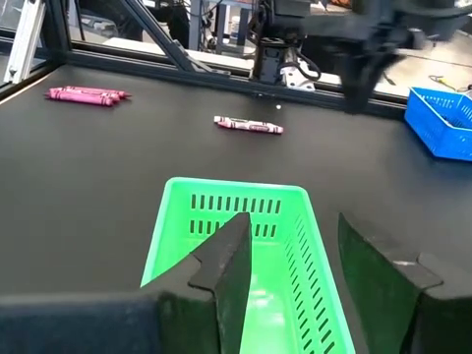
### What vertical direction in the picture is the green bin at [295, 324] from the pink crayon at [231, 123], up or down?
down

### If the gripper wants to steer clear of the pink crayon at [231, 123], which way should it move laterally?
right

### The green bin at [295, 324] is the goal; which way does the pink crayon at [231, 123] move relative to the camera: farther or closer?
closer

